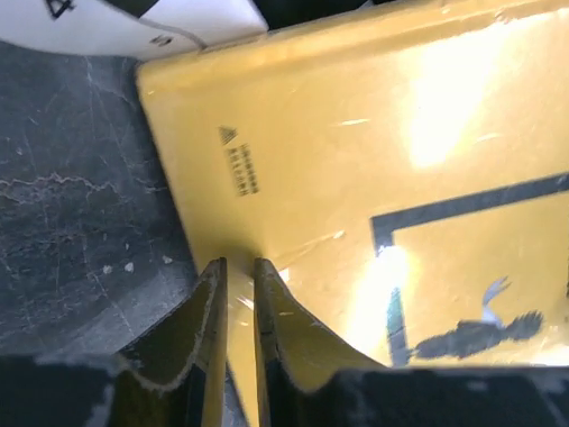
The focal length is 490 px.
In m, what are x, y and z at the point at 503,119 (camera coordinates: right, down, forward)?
(0.061, -0.026, 0.141)

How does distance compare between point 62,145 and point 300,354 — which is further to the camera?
point 62,145

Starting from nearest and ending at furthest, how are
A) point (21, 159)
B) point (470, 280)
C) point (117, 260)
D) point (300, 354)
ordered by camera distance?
point (300, 354)
point (21, 159)
point (117, 260)
point (470, 280)

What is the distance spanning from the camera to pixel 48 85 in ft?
0.377

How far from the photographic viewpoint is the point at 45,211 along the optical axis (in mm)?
119

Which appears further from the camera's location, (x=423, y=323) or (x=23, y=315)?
(x=423, y=323)

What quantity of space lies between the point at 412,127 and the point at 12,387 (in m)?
0.126

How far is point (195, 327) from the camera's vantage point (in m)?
0.092

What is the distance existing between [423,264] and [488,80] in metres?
0.059

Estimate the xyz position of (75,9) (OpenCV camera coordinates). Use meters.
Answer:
(-0.047, -0.046, 0.104)

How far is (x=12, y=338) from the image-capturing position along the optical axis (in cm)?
11.7

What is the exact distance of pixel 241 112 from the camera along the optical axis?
13.3 cm

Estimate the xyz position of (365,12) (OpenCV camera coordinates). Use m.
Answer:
(0.021, -0.053, 0.130)

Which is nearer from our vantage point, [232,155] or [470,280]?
[232,155]

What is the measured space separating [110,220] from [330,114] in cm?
6.8

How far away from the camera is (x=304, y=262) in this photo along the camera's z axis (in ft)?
0.506

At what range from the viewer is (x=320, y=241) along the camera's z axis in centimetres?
15.1

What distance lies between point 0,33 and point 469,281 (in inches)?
5.97

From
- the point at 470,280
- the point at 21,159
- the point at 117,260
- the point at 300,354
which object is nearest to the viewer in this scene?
the point at 300,354

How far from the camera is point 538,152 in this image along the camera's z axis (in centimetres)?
14.6

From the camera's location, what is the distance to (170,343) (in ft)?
0.271

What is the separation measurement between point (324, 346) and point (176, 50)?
0.293 feet

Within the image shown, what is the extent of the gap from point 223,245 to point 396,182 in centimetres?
5.5
